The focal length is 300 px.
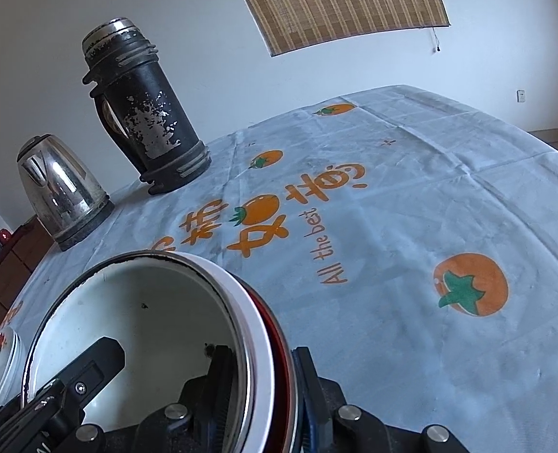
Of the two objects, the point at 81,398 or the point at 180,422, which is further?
the point at 81,398

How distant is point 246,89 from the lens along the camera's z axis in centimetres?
159.6

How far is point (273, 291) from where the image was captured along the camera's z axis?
21.2 cm

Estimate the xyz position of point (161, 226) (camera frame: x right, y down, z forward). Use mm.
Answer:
(-157, -3, 379)

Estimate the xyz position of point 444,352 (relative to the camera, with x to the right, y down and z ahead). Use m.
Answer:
(0.091, 0.063, 0.130)

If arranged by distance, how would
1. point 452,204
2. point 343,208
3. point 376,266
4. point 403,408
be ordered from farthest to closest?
point 343,208 > point 452,204 > point 376,266 > point 403,408

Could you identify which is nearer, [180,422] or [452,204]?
[180,422]

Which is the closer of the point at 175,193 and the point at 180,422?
the point at 180,422

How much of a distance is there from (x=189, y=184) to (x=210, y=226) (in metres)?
0.184

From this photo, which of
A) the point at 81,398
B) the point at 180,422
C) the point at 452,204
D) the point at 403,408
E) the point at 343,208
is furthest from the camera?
the point at 343,208

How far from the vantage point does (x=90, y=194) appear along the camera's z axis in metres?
0.528

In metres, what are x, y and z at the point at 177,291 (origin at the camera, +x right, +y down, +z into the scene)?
(-0.042, 0.026, 0.115)

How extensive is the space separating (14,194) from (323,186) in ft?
8.777

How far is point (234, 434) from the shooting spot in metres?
0.061

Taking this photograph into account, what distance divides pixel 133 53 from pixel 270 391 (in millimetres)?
499

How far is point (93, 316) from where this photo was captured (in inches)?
4.57

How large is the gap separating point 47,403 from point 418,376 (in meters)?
0.162

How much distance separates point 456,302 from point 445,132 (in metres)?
0.284

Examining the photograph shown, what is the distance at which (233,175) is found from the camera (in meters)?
0.435

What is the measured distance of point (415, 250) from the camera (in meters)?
0.198

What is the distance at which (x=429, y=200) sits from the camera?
23.9cm

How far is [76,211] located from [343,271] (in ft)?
1.798

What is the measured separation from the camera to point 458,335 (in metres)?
0.135
